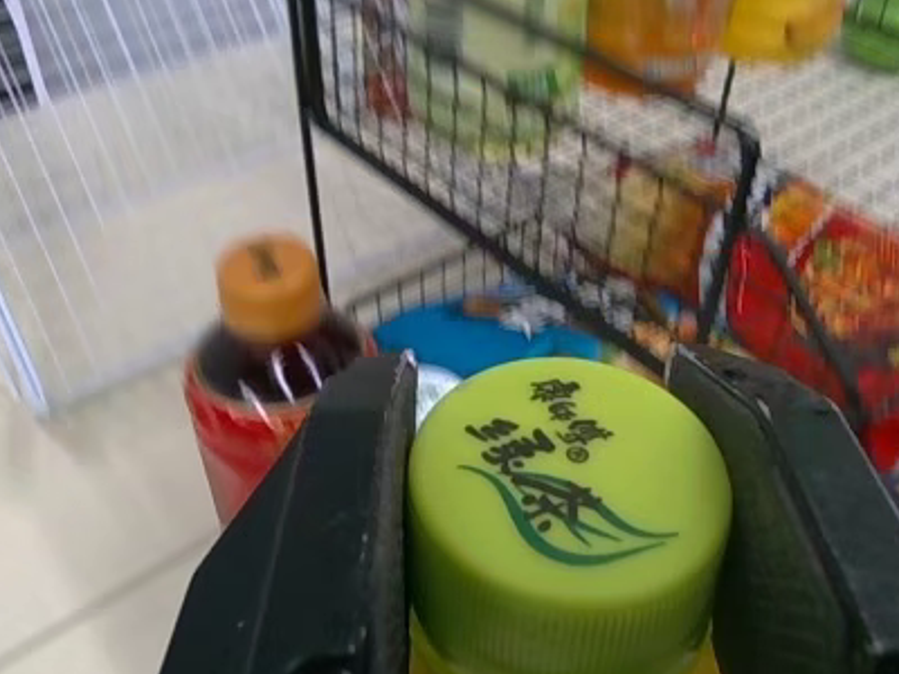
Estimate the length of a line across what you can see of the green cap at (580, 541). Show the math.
Physical size ≈ 2.7 cm
Edges: (410, 541), (724, 541)
Apparent size = 724 - 410 = 314 px
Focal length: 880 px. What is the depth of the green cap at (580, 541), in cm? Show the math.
Depth = focal length · physical size / apparent size = 880 · 2.7 / 314 = 7.6 cm
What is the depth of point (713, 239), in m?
0.367
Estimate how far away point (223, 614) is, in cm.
6.2
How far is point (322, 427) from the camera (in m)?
0.078
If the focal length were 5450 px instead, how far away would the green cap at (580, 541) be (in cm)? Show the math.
Depth = focal length · physical size / apparent size = 5450 · 2.7 / 314 = 46.9 cm
